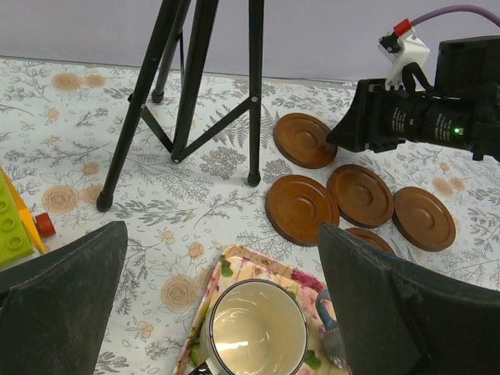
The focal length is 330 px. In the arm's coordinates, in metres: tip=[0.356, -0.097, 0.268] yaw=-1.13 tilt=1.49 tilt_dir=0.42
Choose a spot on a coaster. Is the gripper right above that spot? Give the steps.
Coaster: pixel (300, 203)
Spot straight below the gripper: (164, 335)
Offset right in the picture: about 0.172 m
Offset up in the picture: about 0.182 m
Picture right, in the arm's axes = (cos(yaw), sin(yaw)) = (cos(-1.13), sin(-1.13)) = (0.427, -0.904)
Picture up, in the arm's axes = (-sin(yaw), cos(yaw)) = (0.904, 0.427)
Move = offset right * picture right + offset up * picture up = 0.172 * (0.427, -0.904) + 0.182 * (0.904, 0.427) = (0.238, -0.078) m
Target = tip + move = (0.356, -0.097) + (0.238, -0.078) = (0.594, -0.175) m
Length of the move = sqrt(0.238^2 + (-0.078)^2) = 0.250 m
Lined up (within 0.02 m)? 0.250 >= 0.02, so no
